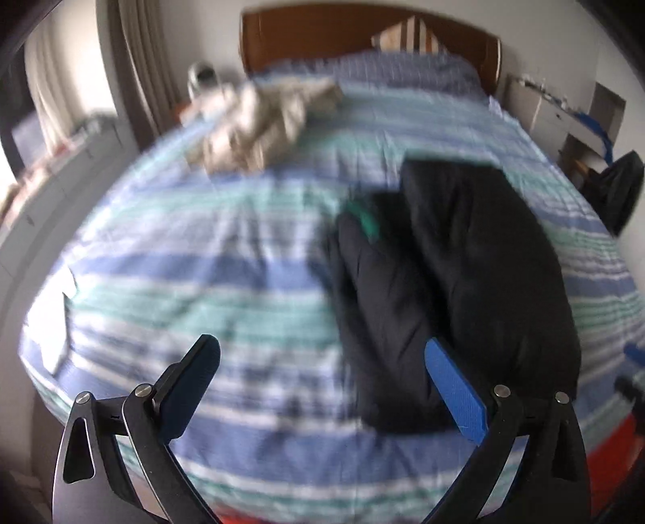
Does the point at <336, 142> appear deeper in the image than the point at <190, 332>? Answer yes or no. -> Yes
How far is the point at <311, 265> from where the picture was taken? Answer in a sentence. -> It's about 306 mm away.
Please give distance of the point at <117, 237> from the point at <440, 181>. Tell me briefly. -> About 511 mm, straight-line.
Given the point at <117, 237> and the point at <440, 181>, return the one closer to the camera. Answer in a sentence. -> The point at <440, 181> is nearer.
How far does the camera sit from the point at <410, 335>? Tell me briefly. -> Close to 155 mm.
Estimate how far from the lens the point at <382, 467> is. Tell me briefly. -> Approximately 157 mm.
How much is the distance from the point at <311, 265> to the point at <336, 142>? Answer in a sentence. -> They're about 362 mm apart.
